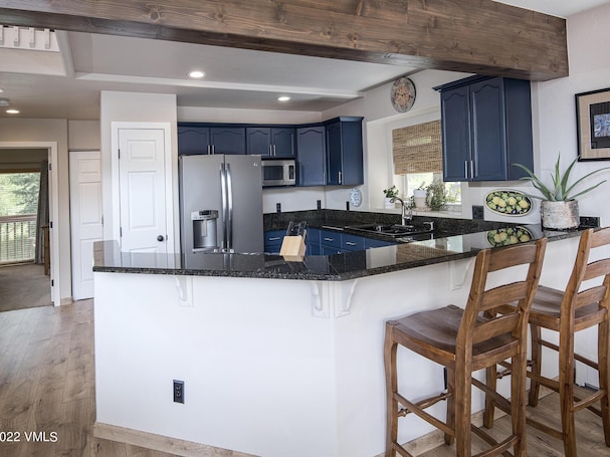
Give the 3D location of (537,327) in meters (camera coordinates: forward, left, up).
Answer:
(2.36, -1.32, -0.57)

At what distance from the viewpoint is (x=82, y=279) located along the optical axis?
17.7 feet

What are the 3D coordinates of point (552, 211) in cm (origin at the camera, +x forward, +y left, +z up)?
(267, -159, 11)

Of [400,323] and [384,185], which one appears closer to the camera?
[400,323]

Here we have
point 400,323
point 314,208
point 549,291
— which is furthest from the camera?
point 314,208

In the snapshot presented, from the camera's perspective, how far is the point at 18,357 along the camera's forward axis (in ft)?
11.4

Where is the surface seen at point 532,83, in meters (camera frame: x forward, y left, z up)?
(2.96, -1.62, 1.03)

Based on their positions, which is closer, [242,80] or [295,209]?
[242,80]

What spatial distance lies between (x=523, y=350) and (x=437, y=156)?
2.65m

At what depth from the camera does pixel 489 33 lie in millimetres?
2438

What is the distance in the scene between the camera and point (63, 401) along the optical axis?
2691mm

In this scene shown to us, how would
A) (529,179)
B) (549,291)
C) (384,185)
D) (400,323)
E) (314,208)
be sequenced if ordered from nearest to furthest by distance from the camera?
(400,323) < (549,291) < (529,179) < (384,185) < (314,208)

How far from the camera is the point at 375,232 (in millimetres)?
3871

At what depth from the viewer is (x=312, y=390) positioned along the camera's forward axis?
1.86 m

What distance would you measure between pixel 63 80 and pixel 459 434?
3869 mm

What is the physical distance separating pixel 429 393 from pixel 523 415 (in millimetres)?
484

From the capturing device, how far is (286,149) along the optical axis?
516 centimetres

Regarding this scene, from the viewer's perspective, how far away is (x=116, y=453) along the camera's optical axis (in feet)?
6.93

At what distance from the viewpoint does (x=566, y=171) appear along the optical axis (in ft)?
8.99

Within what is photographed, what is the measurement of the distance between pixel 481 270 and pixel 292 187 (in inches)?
155

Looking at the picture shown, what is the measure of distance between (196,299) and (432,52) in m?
1.80

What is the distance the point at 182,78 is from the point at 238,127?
1093 millimetres

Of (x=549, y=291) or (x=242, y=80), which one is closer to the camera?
(x=549, y=291)
